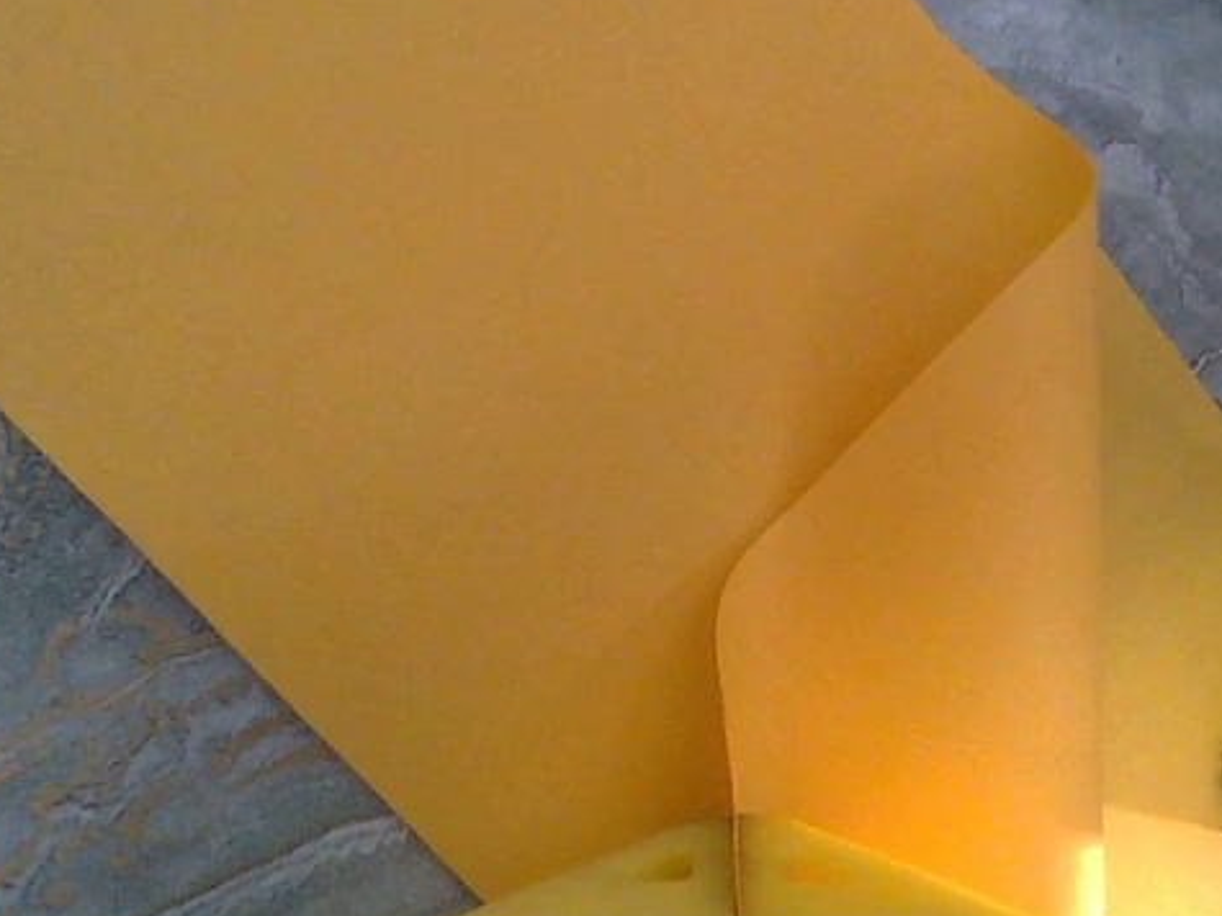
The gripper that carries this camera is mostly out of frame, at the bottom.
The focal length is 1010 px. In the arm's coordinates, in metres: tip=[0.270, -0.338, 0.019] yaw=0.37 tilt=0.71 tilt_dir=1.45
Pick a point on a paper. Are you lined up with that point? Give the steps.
Paper: pixel (451, 250)
Spot straight below the gripper: (721, 870)
Gap right in the image ≈ -0.027 m
Gap up in the image ≈ 0.057 m
Image right, in the arm's axes = (cos(yaw), sin(yaw)) = (cos(0.37), sin(0.37)) = (0.932, 0.362)
Image up, in the arm's axes = (-sin(yaw), cos(yaw)) = (-0.362, 0.932)
Move = gap right × image right + gap up × image up = -0.027 × (0.932, 0.362) + 0.057 × (-0.362, 0.932) = (-0.046, 0.043) m
Target = tip + move = (0.270, -0.338) + (-0.046, 0.043) = (0.224, -0.295) m
Length of the move = √((-0.046)² + 0.043²) = 0.063 m
Lined up (within 0.02 m)? 0.063 ≥ 0.02, so no
